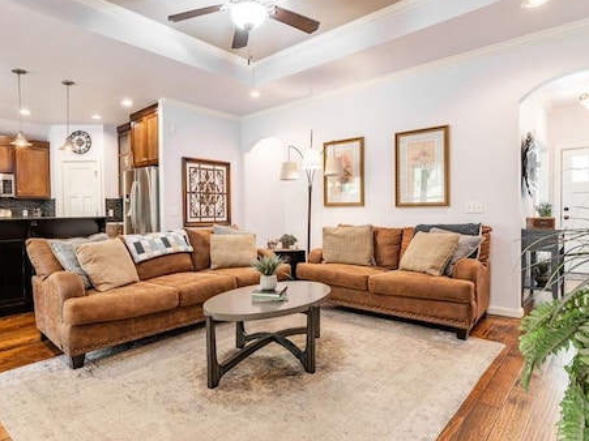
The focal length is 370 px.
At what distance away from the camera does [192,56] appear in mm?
3927

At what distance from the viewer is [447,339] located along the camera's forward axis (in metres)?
3.33

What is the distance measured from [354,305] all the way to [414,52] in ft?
8.79

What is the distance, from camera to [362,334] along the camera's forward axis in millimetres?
3375

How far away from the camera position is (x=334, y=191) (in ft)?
17.1

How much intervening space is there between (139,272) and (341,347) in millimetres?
2017

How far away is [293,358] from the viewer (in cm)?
280

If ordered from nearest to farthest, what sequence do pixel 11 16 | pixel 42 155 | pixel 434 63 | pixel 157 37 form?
pixel 11 16 → pixel 157 37 → pixel 434 63 → pixel 42 155

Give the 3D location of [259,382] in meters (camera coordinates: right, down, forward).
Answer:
(-0.24, 1.06, 2.41)

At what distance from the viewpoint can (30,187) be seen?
6.30 meters

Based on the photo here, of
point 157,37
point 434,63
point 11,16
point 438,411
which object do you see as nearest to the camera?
point 438,411

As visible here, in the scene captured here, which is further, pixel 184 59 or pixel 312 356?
pixel 184 59

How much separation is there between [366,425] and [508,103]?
348 centimetres

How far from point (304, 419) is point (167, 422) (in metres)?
0.74

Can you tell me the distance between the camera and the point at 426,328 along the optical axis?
3624 millimetres

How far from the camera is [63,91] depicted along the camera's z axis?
14.9 feet

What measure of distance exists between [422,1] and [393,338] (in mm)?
2957

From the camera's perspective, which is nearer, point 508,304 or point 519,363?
point 519,363

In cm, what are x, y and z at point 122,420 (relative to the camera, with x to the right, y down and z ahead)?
(-95, 110, 193)

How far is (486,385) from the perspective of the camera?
2545mm

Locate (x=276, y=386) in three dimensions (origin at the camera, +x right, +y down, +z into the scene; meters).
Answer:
(-0.13, 1.06, 2.36)

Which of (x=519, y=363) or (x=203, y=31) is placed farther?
(x=203, y=31)

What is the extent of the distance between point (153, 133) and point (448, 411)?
4.72 meters
